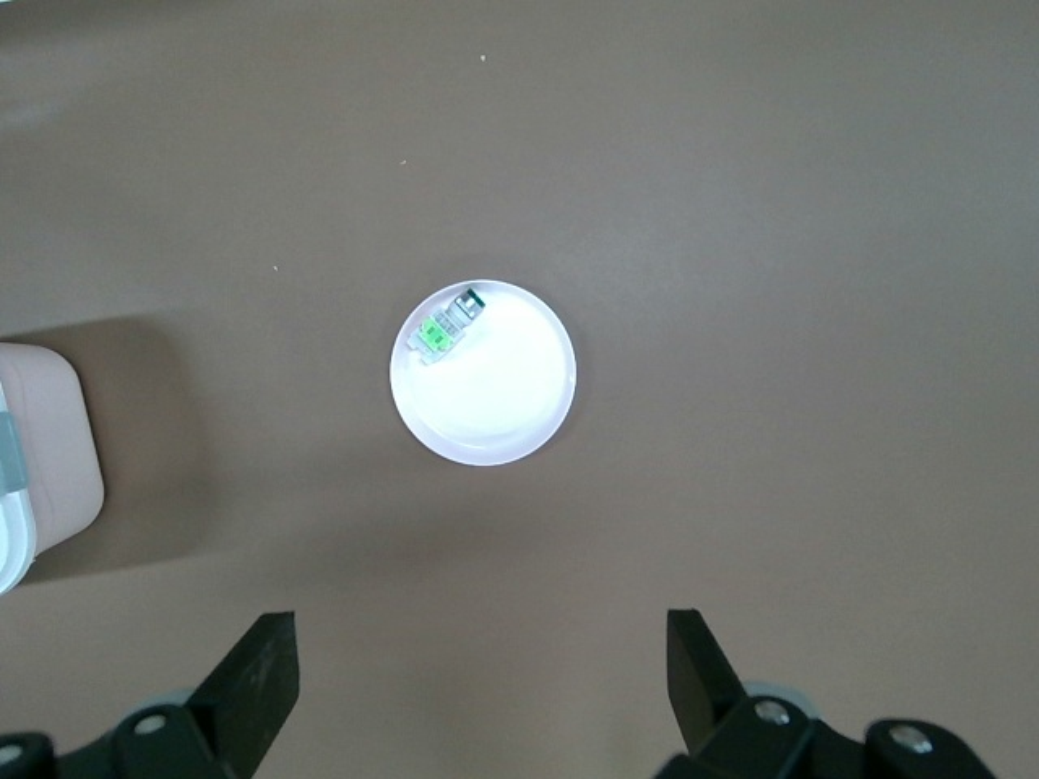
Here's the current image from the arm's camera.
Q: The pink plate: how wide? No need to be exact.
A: Around 19 cm
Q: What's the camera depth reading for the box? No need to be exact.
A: Around 55 cm
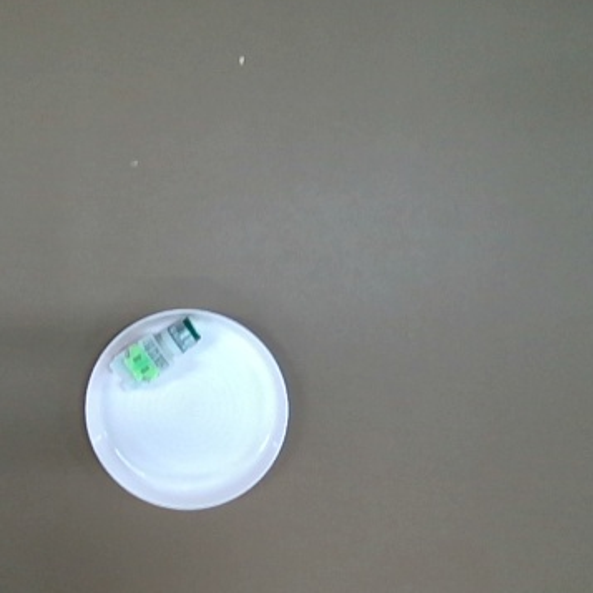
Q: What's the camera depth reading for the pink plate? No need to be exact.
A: Around 61 cm
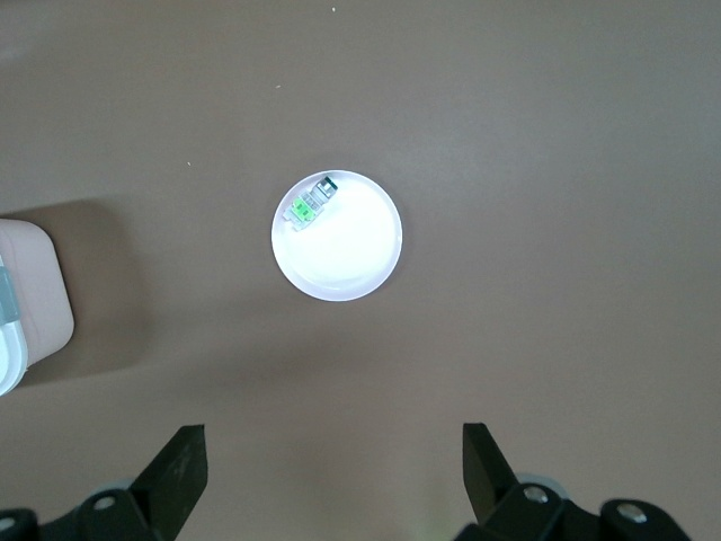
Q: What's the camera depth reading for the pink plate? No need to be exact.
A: Around 64 cm
